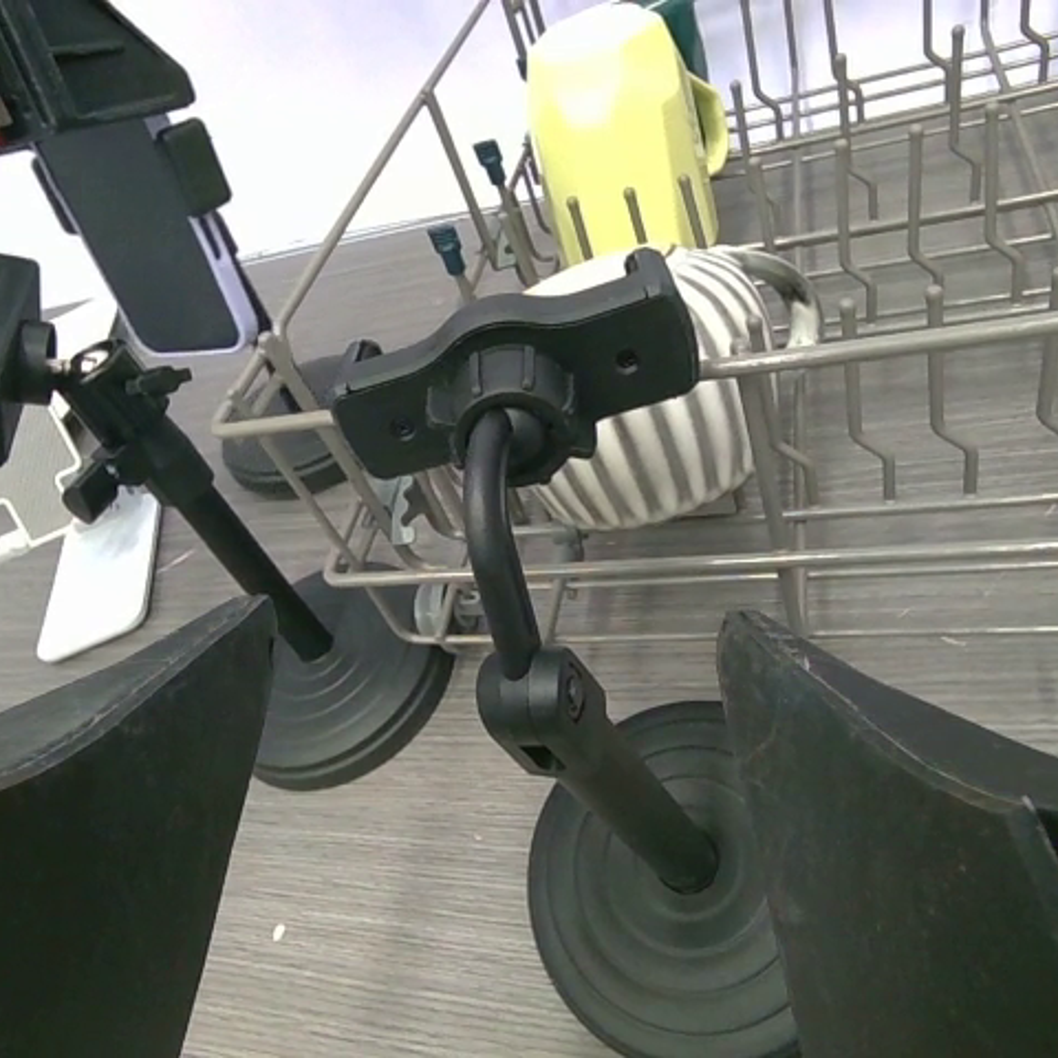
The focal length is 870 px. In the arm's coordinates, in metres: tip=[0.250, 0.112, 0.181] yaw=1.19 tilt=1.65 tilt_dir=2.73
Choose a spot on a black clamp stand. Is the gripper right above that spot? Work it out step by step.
Black clamp stand: pixel (649, 915)
Spot straight below the gripper: (519, 676)
Offset right in the picture ≈ -0.009 m (measured parallel to the ground, though from here the point appears right of the landing spot)
Offset up in the picture ≈ 0.006 m (measured parallel to the ground, though from here the point appears below the landing spot)
Picture right, in the arm's axes = (cos(yaw), sin(yaw)) = (cos(1.19), sin(1.19)) = (0.372, 0.928)
Picture up, in the arm's axes = (-sin(yaw), cos(yaw)) = (-0.928, 0.372)
Move = offset right × picture right + offset up × picture up = -0.009 × (0.372, 0.928) + 0.006 × (-0.928, 0.372) = (-0.009, -0.006) m
Goal = tip + move = (0.250, 0.112) + (-0.009, -0.006) = (0.241, 0.106) m
Distance to move = √((-0.009)² + (-0.006)²) = 0.011 m
Lined up (within 0.02 m)? 0.011 < 0.02, so yes
